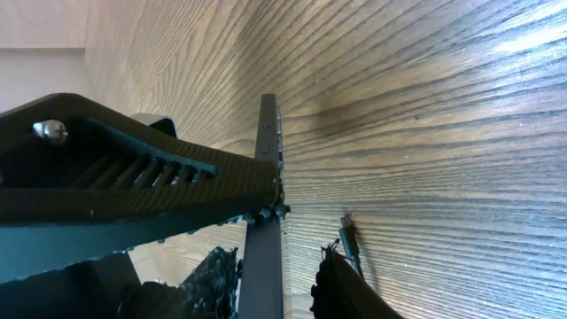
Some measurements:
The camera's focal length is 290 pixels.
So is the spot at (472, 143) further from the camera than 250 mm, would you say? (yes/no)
No.
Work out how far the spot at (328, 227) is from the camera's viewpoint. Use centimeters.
Approx. 22.7 cm.
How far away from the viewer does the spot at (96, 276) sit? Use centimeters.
Approx. 11.1 cm.
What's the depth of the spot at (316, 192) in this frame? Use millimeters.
Approx. 226 mm.
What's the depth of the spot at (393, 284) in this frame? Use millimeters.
Approx. 193 mm.
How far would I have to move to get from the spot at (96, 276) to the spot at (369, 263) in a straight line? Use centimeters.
Approx. 16.7 cm.
